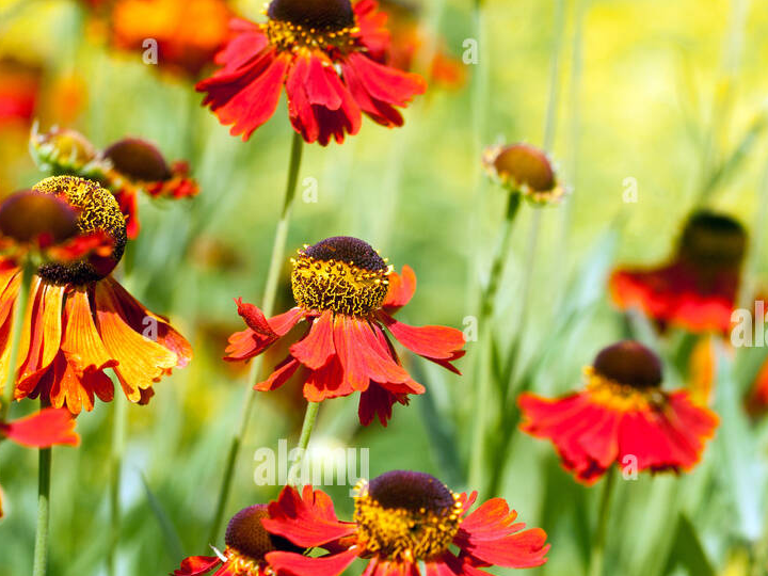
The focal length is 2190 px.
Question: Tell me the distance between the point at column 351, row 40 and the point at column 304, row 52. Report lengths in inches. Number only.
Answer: 0.5

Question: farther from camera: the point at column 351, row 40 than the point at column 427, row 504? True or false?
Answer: True

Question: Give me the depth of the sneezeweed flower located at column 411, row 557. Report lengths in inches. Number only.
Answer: 16.4

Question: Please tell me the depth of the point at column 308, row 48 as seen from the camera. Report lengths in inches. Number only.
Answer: 19.2

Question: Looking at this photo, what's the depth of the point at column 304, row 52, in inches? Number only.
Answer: 19.1

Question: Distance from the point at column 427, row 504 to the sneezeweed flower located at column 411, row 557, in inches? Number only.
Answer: 0.4

